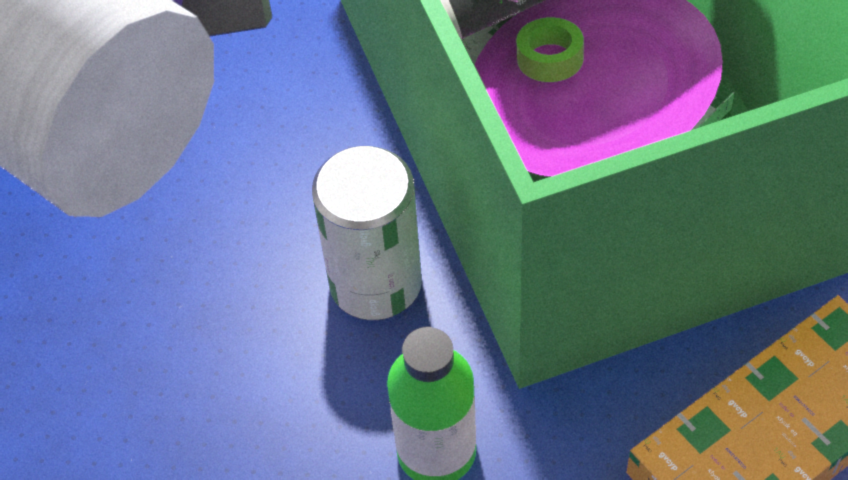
- Compute the depth difference, the spot at pixel (x=253, y=70) minus the can at (x=368, y=231).
- approximately 22.7 centimeters
- From the camera's point of view, is the bottle at (x=433, y=407) or the plate at (x=615, y=84) farther away?
- the plate
- Looking at this photo, is the spot at pixel (x=214, y=5) or the spot at pixel (x=562, y=137) farther from where the picture was taken?
- the spot at pixel (x=562, y=137)
- Let me know the depth of the spot at pixel (x=138, y=421).
- approximately 102.1 centimeters
- Is the spot at pixel (x=336, y=297) nearer to the point the photo was taken from than the spot at pixel (x=584, y=257)? Return a boolean.
- false
